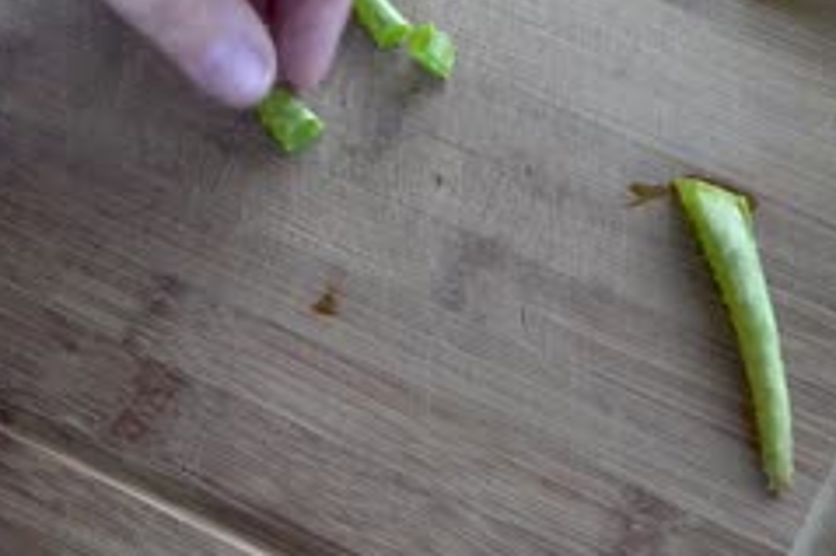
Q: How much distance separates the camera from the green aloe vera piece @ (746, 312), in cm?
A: 58.8
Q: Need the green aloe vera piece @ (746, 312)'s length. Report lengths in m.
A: 0.069
